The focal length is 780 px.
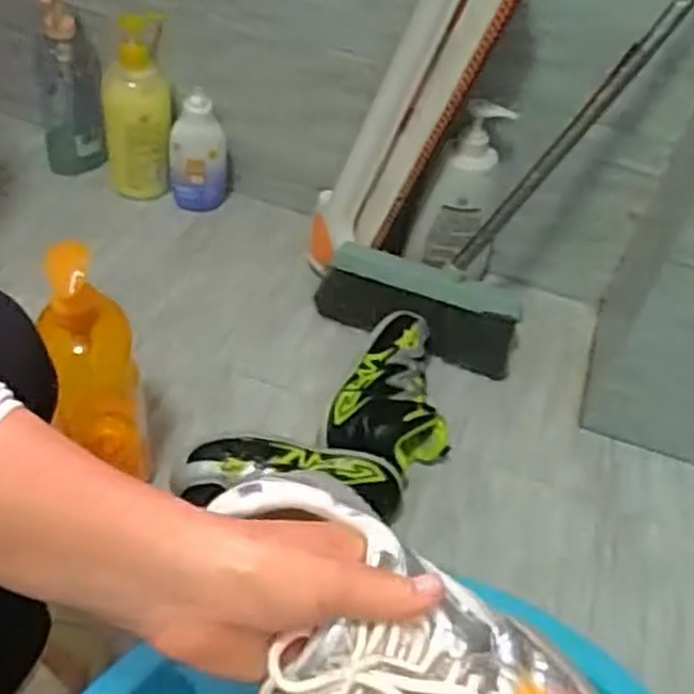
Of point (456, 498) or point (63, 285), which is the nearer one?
point (63, 285)

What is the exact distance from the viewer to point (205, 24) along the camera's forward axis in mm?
932

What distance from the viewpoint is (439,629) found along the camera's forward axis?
0.377 metres

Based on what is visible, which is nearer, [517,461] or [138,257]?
[517,461]

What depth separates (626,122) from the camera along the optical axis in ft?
2.837

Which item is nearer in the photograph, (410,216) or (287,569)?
(287,569)

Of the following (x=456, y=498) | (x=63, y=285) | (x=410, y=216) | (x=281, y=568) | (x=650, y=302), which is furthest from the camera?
(x=410, y=216)

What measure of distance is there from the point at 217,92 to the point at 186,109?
5.1 cm

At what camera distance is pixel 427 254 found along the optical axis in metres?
0.976

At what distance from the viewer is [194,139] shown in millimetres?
980

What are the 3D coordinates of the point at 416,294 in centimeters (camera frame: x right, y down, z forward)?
(8.2, -6.4, 90.9)

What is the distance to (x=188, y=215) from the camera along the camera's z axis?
1.074m

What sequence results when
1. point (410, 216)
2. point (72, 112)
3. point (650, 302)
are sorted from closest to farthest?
point (650, 302) → point (410, 216) → point (72, 112)

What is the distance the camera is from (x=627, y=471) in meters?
0.864

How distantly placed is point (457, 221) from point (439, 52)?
0.210 metres

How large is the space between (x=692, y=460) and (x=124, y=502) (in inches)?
28.75

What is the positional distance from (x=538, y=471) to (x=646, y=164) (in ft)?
1.211

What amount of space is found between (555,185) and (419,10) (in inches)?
11.03

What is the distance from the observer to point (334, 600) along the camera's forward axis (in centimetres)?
34.9

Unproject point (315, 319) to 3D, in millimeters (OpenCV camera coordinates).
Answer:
(-39, -36, 972)

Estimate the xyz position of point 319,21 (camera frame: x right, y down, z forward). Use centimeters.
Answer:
(-3.2, -38.6, 88.4)

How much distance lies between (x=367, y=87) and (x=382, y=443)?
429mm

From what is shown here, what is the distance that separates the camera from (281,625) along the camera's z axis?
34.4 centimetres
